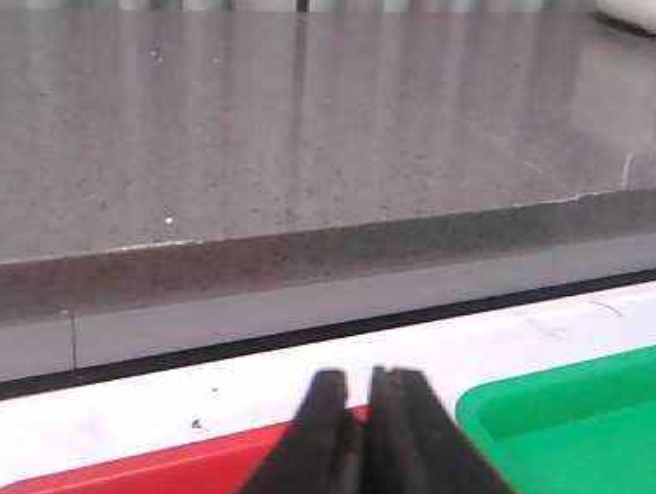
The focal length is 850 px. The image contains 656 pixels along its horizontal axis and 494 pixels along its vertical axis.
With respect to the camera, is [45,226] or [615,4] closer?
[45,226]

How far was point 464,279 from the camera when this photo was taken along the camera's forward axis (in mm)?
644

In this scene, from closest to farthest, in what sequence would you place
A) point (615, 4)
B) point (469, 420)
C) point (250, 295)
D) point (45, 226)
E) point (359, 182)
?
point (469, 420) → point (45, 226) → point (250, 295) → point (359, 182) → point (615, 4)

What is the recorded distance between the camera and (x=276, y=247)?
1.829 ft

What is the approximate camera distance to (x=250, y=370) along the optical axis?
57.6 centimetres

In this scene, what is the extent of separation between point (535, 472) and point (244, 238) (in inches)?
8.94

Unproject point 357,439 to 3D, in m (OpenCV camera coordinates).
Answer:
(0.004, 0.025, 0.109)

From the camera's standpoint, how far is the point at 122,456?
494mm

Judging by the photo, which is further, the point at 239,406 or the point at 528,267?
the point at 528,267

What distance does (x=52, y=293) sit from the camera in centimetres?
51.4

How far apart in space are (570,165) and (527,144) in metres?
0.052

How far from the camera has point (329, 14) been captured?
1.185m

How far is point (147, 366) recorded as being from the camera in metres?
0.577

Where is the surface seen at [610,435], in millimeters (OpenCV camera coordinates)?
(176, 117, 523)

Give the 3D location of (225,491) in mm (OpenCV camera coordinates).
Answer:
(-54, 130, 458)

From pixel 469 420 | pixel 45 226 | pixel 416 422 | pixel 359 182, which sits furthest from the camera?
pixel 359 182

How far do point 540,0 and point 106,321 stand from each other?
1.057m

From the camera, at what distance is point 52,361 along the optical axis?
0.549 meters

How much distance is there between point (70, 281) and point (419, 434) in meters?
0.448

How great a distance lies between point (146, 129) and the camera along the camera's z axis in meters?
0.709

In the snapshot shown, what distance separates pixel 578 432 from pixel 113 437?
283mm

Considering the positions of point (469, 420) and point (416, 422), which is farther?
point (469, 420)

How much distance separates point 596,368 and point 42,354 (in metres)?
0.351
